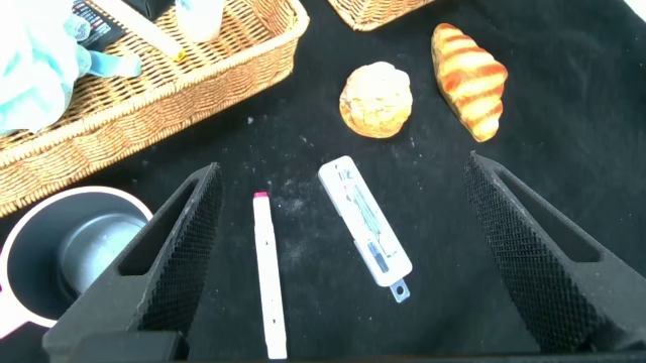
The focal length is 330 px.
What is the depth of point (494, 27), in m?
0.47
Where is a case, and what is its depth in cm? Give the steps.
Position in the image: (365, 229)
Edge pixels: (333, 161), (407, 298)
Span in the image = √((407 - 333)² + (298 - 161)²) = 156 px
Physical span ≈ 14.6 cm
Distance = focal length × physical span / span in the image = 330 × 14.6 / 156 = 30.9 cm
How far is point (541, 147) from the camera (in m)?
0.41
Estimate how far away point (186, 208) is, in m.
0.10
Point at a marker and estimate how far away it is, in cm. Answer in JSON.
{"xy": [264, 272], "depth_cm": 26.7}
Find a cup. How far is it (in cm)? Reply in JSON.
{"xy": [70, 251], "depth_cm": 24.5}
